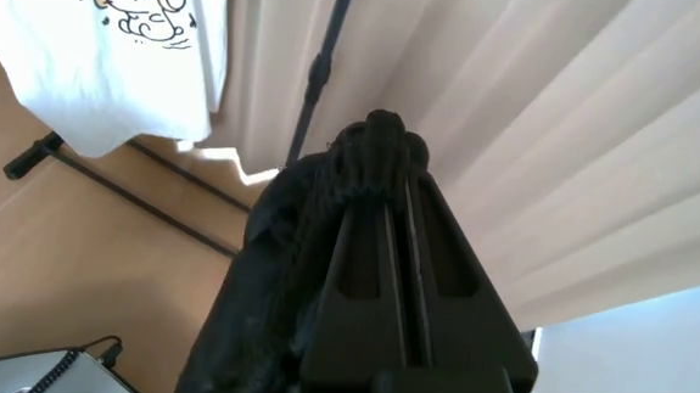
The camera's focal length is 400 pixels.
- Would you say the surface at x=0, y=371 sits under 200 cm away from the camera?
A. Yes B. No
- A
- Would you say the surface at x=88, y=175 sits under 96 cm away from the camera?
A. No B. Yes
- A
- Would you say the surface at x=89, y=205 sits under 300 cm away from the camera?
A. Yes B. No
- A
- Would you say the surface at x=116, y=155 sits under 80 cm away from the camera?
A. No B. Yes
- A
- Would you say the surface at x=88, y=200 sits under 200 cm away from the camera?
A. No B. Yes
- B
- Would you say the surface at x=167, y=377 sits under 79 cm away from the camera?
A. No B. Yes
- A
